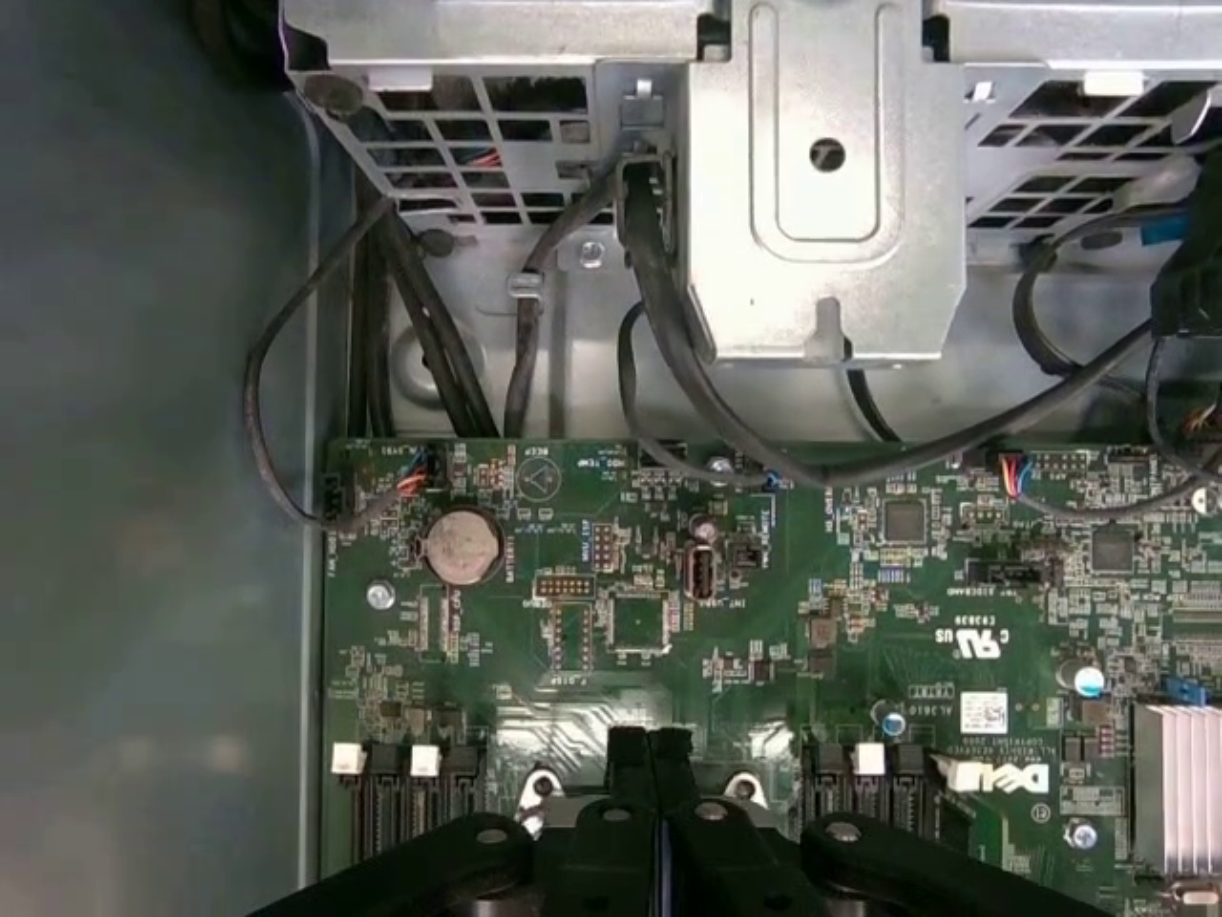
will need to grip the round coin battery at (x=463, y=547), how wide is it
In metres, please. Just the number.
0.022
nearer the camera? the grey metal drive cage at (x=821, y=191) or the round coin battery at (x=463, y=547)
grey metal drive cage
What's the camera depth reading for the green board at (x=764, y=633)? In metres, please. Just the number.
0.210
